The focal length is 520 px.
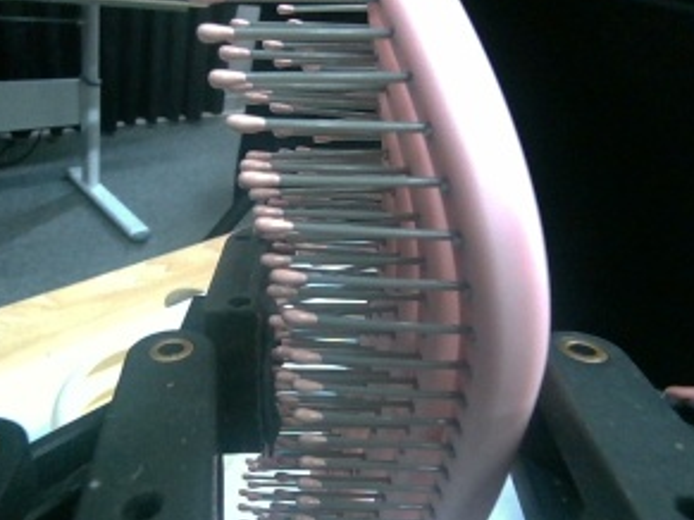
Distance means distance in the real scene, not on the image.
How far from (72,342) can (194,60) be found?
2.18 metres

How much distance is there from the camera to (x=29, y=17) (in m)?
1.50

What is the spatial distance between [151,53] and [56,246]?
3.489ft

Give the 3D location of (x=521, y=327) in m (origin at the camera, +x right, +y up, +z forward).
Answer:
(0.021, -0.008, 0.066)

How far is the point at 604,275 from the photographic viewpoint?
3.645 feet

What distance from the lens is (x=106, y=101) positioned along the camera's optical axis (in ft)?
6.80

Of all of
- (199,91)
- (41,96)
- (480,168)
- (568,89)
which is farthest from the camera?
(199,91)

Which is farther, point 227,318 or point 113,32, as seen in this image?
point 113,32

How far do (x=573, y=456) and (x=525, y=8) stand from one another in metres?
1.18

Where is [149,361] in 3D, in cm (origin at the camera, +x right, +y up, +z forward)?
(-2.7, -1.4, 7.0)

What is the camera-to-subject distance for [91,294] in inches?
19.15

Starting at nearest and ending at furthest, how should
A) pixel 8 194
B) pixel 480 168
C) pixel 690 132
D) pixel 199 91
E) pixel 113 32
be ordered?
pixel 480 168, pixel 690 132, pixel 8 194, pixel 113 32, pixel 199 91

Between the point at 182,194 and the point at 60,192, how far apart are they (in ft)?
1.37

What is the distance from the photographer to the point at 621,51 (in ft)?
3.23

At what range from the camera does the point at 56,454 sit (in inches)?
2.43

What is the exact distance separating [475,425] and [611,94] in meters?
1.11

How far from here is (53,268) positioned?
138.2 centimetres

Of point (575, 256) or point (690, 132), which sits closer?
point (690, 132)

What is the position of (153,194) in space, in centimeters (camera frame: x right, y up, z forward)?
(-71.1, 24.1, 184.1)

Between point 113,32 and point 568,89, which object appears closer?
point 568,89

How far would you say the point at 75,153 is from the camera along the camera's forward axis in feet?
6.35

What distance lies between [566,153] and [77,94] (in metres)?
1.40

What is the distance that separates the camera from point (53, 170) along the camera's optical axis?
179.1 cm
